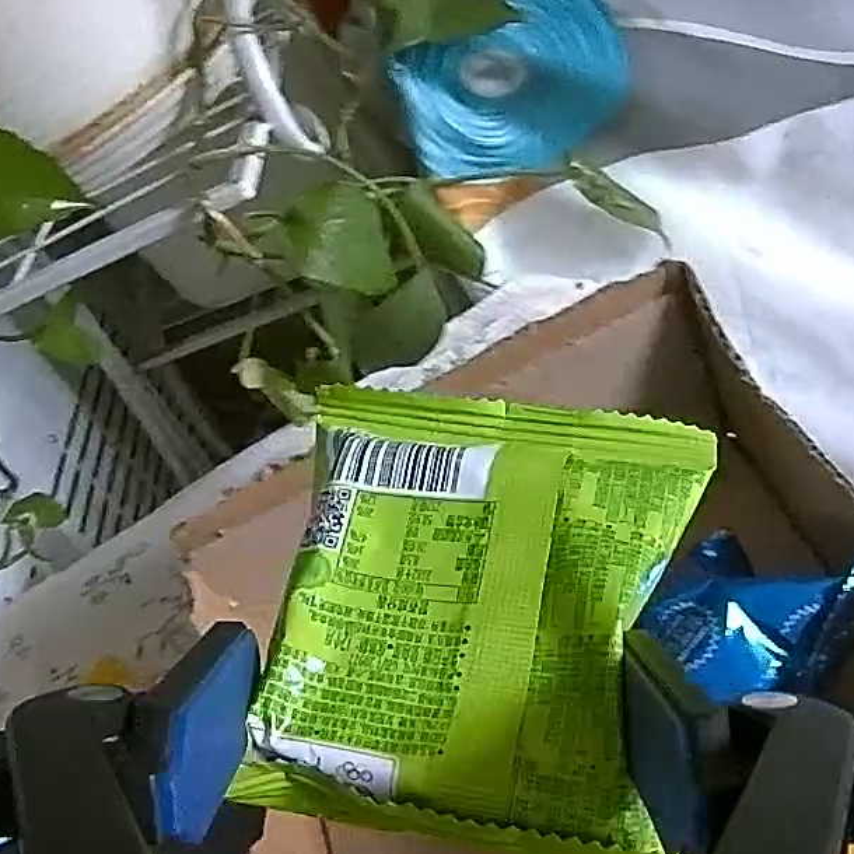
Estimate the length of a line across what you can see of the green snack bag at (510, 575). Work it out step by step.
Actual span ≈ 5.5 cm
Edge pixels: (454, 836), (547, 407)
Span in pixels = √((547 - 454)² + (836 - 407)²) = 439 px
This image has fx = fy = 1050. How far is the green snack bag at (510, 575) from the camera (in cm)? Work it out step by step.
Distance from the camera = focal length · actual span / span in pixels = 1050 · 5.5 / 439 = 13.2 cm
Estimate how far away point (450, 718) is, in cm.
12.3
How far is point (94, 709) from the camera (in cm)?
9.6
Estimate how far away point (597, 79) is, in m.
0.438
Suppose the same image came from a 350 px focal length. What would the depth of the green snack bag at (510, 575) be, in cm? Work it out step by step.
Distance from the camera = focal length · actual span / span in pixels = 350 · 5.5 / 439 = 4.4 cm
